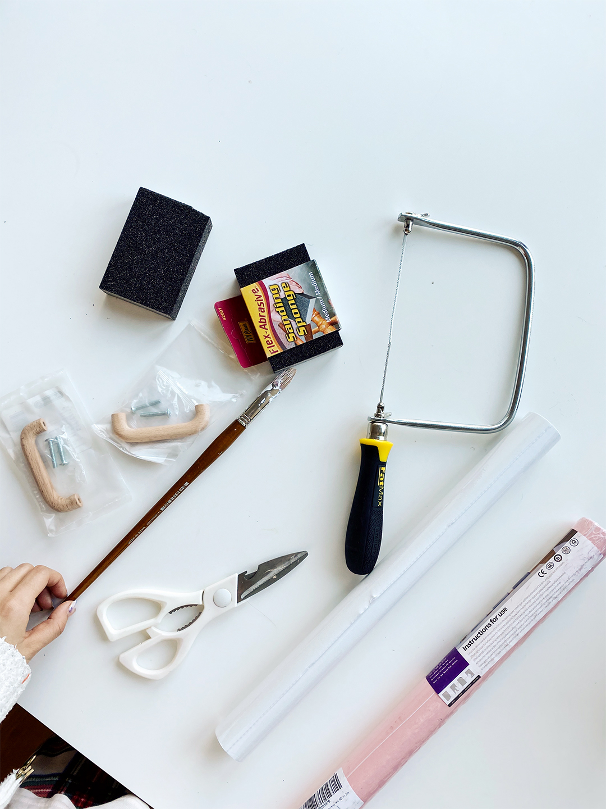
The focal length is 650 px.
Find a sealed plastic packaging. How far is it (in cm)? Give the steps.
Position in the image: (175, 397)
Opposite edges: (120, 449), (229, 347)
Apparent span = √((229 − 120)² + (449 − 347)²) = 149 px
Physical span ≈ 13.9 cm
Distance from the camera = focal length × physical span ÷ apparent span = 650 × 13.9 ÷ 149 = 60.6 cm
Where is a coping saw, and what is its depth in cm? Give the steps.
Position in the image: (379, 421)
Opposite edges: (350, 569), (497, 235)
Apparent span = √((497 − 350)² + (569 − 235)²) = 365 px
Physical span ≈ 32.7 cm
Distance from the camera = focal length × physical span ÷ apparent span = 650 × 32.7 ÷ 365 = 58.2 cm
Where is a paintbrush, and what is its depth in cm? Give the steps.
Position in the image: (190, 475)
Opposite edges: (70, 599), (293, 368)
Apparent span = √((293 − 70)² + (599 − 368)²) = 321 px
Physical span ≈ 29.3 cm
Distance from the camera = focal length × physical span ÷ apparent span = 650 × 29.3 ÷ 321 = 59.3 cm
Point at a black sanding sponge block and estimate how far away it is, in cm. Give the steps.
Position in the image: (156, 253)
Opposite edges: (138, 304), (175, 200)
Apparent span = √((175 − 138)² + (304 − 200)²) = 110 px
Physical span ≈ 9.8 cm
Distance from the camera = focal length × physical span ÷ apparent span = 650 × 9.8 ÷ 110 = 57.9 cm
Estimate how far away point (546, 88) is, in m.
0.596
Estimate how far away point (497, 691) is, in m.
0.606
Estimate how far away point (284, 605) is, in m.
0.607
